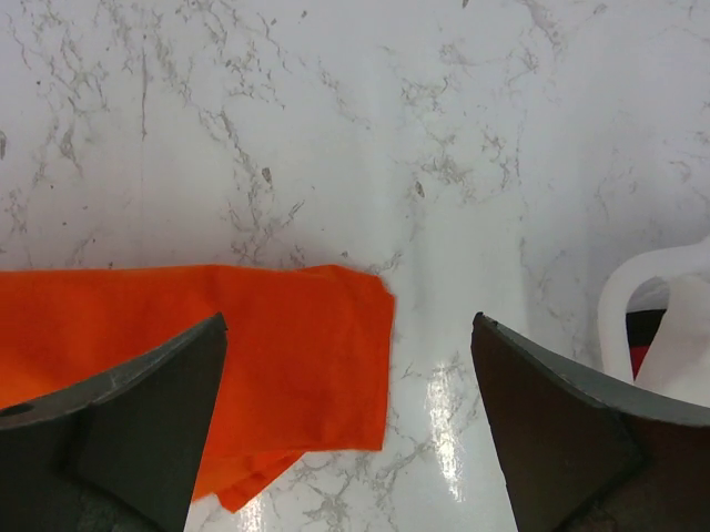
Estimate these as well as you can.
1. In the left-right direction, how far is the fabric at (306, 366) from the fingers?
left: 3.2 cm
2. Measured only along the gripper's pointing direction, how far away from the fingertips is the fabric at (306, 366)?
7.2 cm
